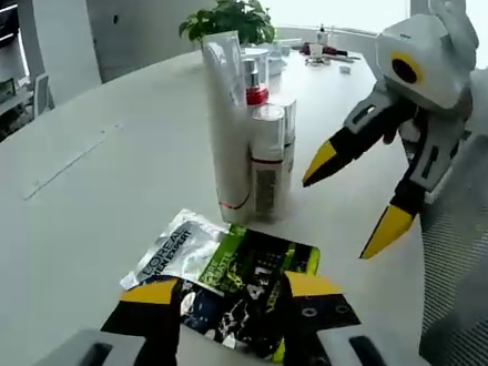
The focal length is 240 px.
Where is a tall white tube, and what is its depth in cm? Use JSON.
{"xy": [229, 125], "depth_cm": 17.7}
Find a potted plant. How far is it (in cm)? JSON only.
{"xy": [239, 14], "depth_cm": 77.2}
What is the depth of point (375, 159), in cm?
33.0
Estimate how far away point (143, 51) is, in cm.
273.5
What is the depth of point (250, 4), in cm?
84.0
